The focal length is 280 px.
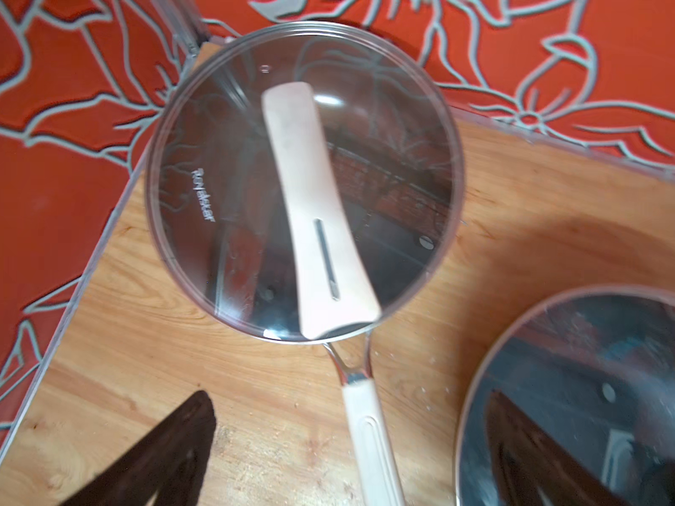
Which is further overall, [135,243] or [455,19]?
[135,243]

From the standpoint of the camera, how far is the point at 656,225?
1.128ft

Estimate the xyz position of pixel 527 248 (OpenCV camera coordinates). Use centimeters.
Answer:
(23.8, -0.6, 34.5)

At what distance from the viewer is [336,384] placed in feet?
1.075

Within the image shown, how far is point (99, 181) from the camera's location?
38.8 cm

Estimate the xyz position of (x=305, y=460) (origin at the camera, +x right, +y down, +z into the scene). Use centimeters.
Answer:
(-3.4, 21.1, 31.5)

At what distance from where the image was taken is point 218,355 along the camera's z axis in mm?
340

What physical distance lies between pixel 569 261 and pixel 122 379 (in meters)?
0.551

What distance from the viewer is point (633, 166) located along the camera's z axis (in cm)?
35.6

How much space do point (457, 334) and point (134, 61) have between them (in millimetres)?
527

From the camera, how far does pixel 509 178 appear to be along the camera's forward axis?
36.5 centimetres

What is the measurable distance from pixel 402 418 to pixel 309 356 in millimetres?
121

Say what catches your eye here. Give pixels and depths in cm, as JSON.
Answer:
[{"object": "cream handle", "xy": [313, 206], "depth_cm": 21.0}]

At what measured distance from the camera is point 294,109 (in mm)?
221

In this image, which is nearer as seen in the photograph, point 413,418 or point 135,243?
point 413,418

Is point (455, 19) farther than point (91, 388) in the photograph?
No

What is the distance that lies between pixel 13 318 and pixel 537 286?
0.617 m

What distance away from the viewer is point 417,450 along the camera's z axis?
0.312 m
